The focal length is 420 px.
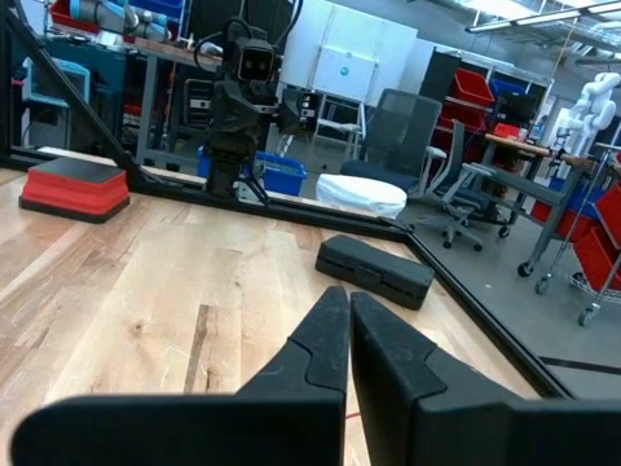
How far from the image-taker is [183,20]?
11.257ft

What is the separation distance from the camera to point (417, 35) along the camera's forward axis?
4.82 meters

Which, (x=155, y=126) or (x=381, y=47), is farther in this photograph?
(x=381, y=47)

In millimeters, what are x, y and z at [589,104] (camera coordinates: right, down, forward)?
(2004, -926, 2993)

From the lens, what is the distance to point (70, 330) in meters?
0.35

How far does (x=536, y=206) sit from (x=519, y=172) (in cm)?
67.6

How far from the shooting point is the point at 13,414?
266 millimetres

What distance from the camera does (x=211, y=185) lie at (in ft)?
2.43

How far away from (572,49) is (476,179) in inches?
101.69

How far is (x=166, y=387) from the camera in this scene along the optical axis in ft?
1.05

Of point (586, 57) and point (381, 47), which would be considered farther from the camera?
point (586, 57)

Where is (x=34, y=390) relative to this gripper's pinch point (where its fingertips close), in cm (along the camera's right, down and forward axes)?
(-20.3, 9.0, 17.9)

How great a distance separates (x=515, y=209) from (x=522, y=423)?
408.1 cm

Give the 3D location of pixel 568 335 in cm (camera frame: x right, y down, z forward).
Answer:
(154.0, 61.4, 247.9)

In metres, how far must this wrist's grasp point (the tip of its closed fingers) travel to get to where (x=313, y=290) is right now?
0.43

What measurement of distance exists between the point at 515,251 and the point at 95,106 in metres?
3.64

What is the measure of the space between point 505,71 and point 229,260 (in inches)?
206.29

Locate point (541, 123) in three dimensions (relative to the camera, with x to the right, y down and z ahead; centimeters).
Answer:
(261.7, -123.9, 472.9)

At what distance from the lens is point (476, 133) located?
4.01 metres

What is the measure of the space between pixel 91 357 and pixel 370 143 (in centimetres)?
312.4

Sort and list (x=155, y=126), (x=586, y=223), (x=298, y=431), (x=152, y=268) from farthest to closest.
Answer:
1. (x=586, y=223)
2. (x=155, y=126)
3. (x=152, y=268)
4. (x=298, y=431)

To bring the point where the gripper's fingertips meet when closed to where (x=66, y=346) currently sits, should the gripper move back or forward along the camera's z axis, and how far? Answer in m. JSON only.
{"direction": "forward", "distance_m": 0.226}

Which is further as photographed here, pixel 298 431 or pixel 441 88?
pixel 441 88

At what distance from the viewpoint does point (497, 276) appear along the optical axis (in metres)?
3.17

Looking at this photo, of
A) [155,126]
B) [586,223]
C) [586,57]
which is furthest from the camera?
[586,57]

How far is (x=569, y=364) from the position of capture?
2.14 metres

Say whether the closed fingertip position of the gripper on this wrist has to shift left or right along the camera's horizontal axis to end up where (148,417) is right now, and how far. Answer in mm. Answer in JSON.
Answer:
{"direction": "left", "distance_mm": 24}
